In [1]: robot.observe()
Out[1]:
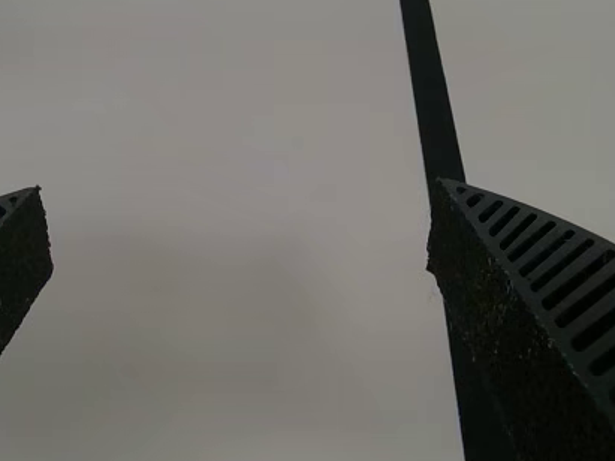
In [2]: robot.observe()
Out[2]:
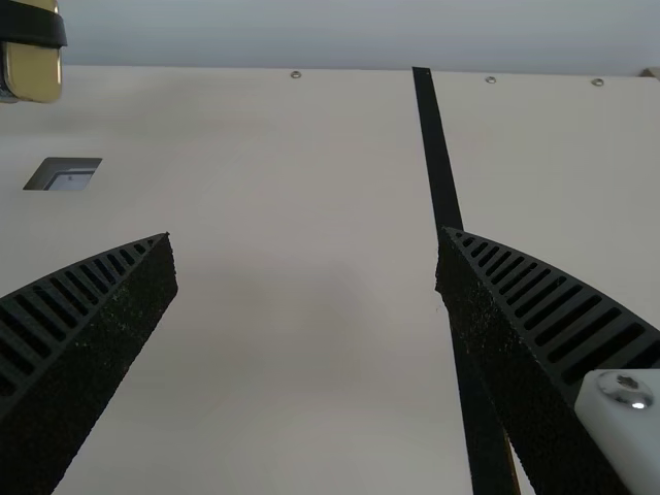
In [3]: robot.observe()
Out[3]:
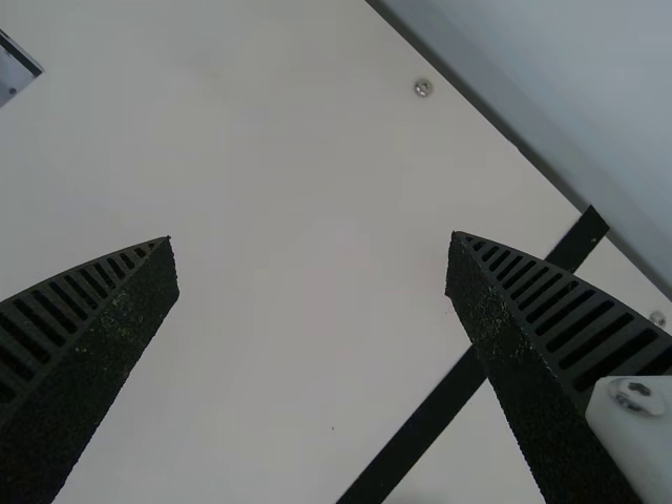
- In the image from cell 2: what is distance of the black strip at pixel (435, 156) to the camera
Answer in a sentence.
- The range from the camera to the black strip at pixel (435, 156) is 43.7 cm.
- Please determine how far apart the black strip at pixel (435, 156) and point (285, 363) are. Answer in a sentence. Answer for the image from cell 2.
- The real-world distance between the black strip at pixel (435, 156) and point (285, 363) is approximately 27.5 cm.
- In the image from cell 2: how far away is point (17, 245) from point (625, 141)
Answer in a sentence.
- The Euclidean distance from point (625, 141) to point (17, 245) measures 63.7 cm.
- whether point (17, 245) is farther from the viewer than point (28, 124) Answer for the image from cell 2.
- Nope.
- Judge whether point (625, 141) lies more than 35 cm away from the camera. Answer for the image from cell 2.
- Yep.
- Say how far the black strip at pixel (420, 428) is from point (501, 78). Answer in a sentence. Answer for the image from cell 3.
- As the crow flies, the black strip at pixel (420, 428) to point (501, 78) is 28.0 cm.
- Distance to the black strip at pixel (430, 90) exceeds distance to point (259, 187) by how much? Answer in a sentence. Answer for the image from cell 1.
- With point (259, 187) set to zero depth, the black strip at pixel (430, 90) sits at 6.2 cm.
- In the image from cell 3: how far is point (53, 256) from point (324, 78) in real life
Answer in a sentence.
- Point (324, 78) and point (53, 256) are 22.4 cm apart.
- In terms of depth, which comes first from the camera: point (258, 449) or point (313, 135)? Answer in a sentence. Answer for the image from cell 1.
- Between point (258, 449) and point (313, 135), the lens is nearest to point (258, 449).
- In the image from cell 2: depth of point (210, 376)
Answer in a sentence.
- Along the camera's viewing axis, point (210, 376) is 28.6 cm out.
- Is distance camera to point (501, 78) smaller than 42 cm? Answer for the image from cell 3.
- Yep.
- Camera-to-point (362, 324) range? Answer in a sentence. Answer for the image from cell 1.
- Judging by eye, point (362, 324) is 31.6 cm from the camera.
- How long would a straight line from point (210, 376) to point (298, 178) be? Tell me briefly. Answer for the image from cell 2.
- Straight-line distance, point (210, 376) to point (298, 178): 21.1 cm.
